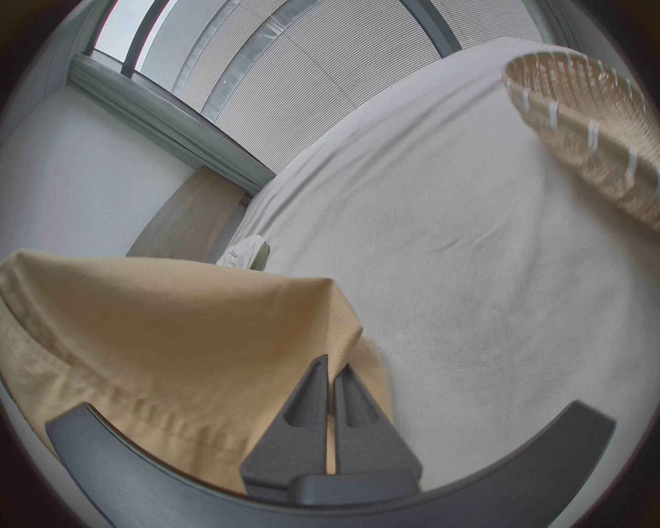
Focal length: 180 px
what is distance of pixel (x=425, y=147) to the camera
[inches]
8.9 inches
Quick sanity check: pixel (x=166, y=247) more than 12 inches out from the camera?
yep
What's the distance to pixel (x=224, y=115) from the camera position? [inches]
34.1 inches
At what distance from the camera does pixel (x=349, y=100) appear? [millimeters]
804 millimeters
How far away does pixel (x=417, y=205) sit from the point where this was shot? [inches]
7.6 inches
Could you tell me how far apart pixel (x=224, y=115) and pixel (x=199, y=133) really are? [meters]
0.211 meters
